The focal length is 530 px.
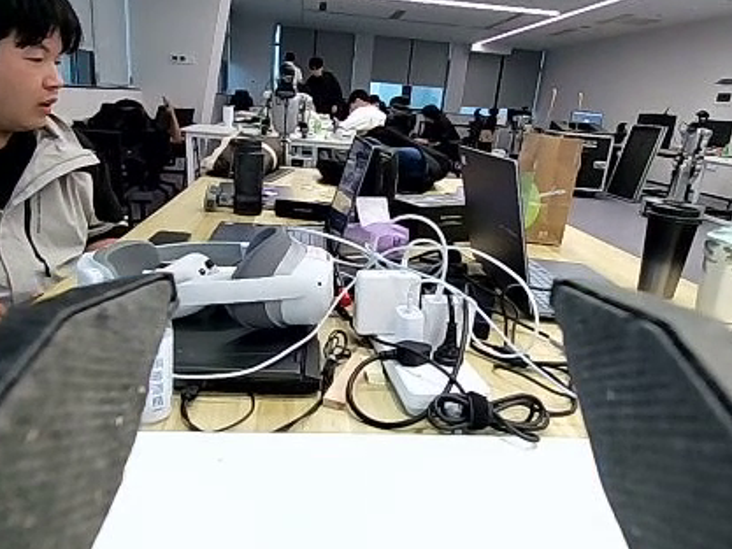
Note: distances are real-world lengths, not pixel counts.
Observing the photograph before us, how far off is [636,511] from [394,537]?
0.344 m

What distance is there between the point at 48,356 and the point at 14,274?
1.006 m

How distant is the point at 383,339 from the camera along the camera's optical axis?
0.646 m

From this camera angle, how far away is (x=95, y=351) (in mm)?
73

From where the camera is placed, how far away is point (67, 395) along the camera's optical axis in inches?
2.63

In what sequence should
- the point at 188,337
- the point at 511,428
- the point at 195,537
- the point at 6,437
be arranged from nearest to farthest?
the point at 6,437
the point at 195,537
the point at 511,428
the point at 188,337

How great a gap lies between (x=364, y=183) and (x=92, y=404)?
46.30 inches

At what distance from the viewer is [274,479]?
42.5cm

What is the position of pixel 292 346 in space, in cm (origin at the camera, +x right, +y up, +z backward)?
(-8.6, -8.3, -61.4)

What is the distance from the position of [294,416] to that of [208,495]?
13.7 centimetres

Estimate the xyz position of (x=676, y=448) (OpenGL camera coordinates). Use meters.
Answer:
(0.037, -0.020, -0.063)

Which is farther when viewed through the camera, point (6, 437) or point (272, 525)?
point (272, 525)

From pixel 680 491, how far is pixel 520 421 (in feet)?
1.651

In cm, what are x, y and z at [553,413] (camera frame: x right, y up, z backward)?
(20.4, -15.0, -57.6)

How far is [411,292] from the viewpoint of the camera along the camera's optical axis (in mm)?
640

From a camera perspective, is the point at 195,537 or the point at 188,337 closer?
the point at 195,537

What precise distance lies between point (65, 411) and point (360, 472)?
16.01 inches

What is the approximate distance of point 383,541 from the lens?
37.6cm

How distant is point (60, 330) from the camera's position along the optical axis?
66mm

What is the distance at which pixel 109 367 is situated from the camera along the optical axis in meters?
0.076

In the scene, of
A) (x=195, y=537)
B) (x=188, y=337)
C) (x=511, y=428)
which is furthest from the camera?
(x=188, y=337)

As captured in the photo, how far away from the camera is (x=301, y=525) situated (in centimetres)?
38.2

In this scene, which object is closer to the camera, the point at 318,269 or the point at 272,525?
the point at 272,525
